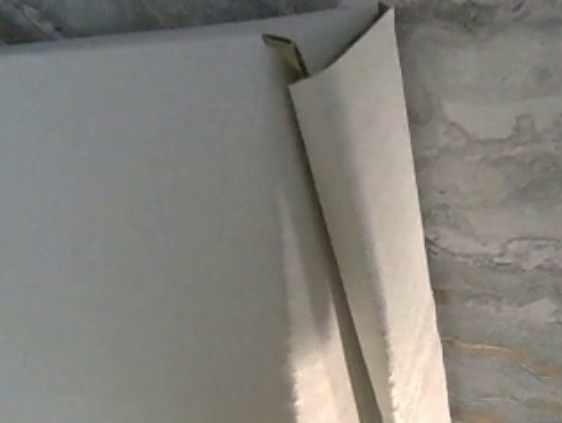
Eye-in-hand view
What's the distance from my viewpoint to the flat panel located at (36,332)?
a: 18.1 centimetres
b: 3.3 centimetres
c: 10.2 centimetres
d: 5.8 centimetres
c

Give me the range from the camera to the spot at pixel (491,363).
a: 25.7 centimetres
b: 11.8 centimetres
b

In this picture, how far from the camera is the spot at pixel (2,388)?
a: 5.1 centimetres
b: 2.4 centimetres
c: 10.8 centimetres
d: 23.0 centimetres
c

Give me the depth of the spot at pixel (511,25).
a: 15.6 centimetres
b: 5.3 centimetres
c: 3.1 centimetres
d: 9.1 centimetres
d

Give the 3D distance separating the flat panel located at (36,332) and the spot at pixel (109,375).
1.3 centimetres

Between the spot at pixel (2,388) and the spot at pixel (252,36), what's the distance?
a: 6.7 centimetres
b: 12.6 centimetres
a

What's the as-the-crow-flies distance from the spot at pixel (168,373) to the spot at pixel (84,250)?
1.9 centimetres

Give an estimate of the distance between the spot at pixel (491,363) and the spot at pixel (511,25).
a: 38.2 centimetres
b: 5.8 centimetres
c: 20.4 centimetres
d: 10.9 centimetres
b

